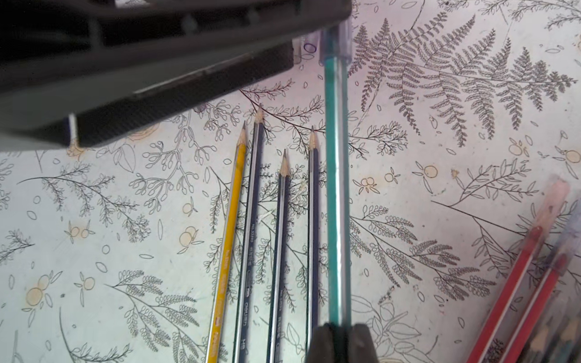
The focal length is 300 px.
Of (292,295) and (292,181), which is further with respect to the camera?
(292,181)

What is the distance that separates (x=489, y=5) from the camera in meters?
0.21

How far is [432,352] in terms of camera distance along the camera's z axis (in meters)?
0.16

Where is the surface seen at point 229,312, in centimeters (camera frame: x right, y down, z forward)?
(-3.6, 7.7, 20.3)

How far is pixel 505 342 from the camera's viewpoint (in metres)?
0.15

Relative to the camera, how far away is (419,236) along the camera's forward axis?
17.9 centimetres

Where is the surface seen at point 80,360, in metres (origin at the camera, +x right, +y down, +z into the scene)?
(-0.132, 0.108, 0.224)

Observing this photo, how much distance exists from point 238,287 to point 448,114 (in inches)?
6.92

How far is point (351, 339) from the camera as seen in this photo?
8.5 centimetres

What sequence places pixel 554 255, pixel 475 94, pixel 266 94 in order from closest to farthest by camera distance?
pixel 554 255, pixel 475 94, pixel 266 94

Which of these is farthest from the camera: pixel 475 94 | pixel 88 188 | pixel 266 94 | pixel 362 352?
pixel 88 188

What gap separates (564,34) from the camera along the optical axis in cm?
18.8

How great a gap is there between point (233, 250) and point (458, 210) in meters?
0.15

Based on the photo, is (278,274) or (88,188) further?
(88,188)

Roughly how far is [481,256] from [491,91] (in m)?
0.11

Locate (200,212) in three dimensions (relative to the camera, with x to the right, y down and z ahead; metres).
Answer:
(-0.061, 0.020, 0.229)

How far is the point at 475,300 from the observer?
0.16 m

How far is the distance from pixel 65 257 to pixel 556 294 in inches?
12.72

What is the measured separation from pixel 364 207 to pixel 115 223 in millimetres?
182

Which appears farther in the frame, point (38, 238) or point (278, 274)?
point (38, 238)

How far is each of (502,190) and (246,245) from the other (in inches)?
6.56

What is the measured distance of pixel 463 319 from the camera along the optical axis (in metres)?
0.16

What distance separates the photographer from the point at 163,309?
0.22 metres
